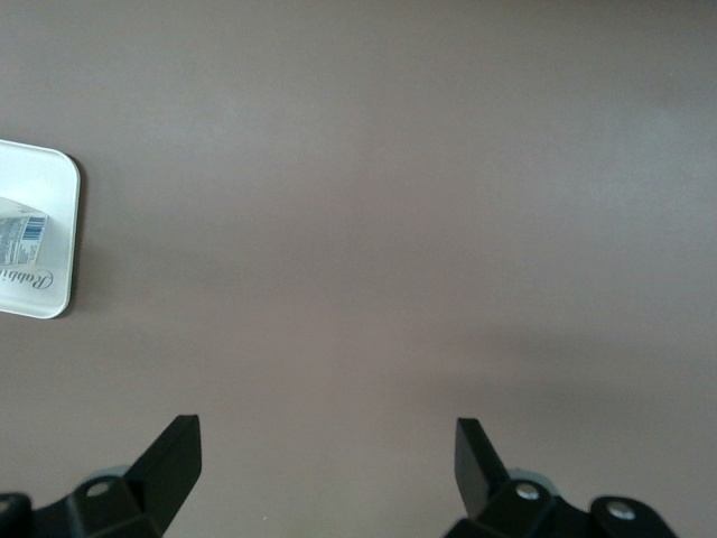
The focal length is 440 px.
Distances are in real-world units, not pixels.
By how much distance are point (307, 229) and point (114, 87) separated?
0.972ft

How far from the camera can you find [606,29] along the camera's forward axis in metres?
0.506

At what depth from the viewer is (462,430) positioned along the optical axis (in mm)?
138

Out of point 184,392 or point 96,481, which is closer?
point 96,481

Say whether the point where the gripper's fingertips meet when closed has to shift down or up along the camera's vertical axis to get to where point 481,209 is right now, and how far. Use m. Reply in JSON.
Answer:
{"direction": "up", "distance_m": 0.137}

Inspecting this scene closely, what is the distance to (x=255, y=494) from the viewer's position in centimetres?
60.7

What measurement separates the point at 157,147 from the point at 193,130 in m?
0.051

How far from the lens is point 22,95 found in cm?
54.0

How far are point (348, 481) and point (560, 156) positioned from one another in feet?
1.675

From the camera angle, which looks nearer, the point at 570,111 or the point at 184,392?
the point at 570,111

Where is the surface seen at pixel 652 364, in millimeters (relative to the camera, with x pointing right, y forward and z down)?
(380, 561, 123)

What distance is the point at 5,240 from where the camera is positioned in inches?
20.11

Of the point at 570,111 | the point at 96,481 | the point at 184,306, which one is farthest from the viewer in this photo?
the point at 184,306

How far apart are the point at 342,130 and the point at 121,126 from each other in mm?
278

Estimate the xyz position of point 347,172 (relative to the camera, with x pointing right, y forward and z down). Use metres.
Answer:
(-0.017, 0.540, -0.123)

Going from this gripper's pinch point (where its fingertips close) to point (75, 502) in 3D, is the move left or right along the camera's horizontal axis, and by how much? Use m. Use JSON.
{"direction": "left", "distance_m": 0.057}

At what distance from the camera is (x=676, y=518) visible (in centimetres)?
58.5

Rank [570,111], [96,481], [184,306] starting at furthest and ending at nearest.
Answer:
[184,306] > [570,111] > [96,481]

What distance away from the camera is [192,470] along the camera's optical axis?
0.143 meters

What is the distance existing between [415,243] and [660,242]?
308mm

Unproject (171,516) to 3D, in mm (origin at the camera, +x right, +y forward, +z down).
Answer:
(-56, 128, 73)

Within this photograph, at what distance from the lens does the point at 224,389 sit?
1.924 ft

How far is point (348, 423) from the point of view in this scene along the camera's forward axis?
587mm

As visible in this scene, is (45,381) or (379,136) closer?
(379,136)

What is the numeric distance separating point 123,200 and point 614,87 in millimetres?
624

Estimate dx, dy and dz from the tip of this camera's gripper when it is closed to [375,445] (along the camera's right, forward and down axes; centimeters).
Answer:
(3.1, 42.6, 17.9)

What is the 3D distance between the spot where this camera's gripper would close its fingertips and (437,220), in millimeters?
414
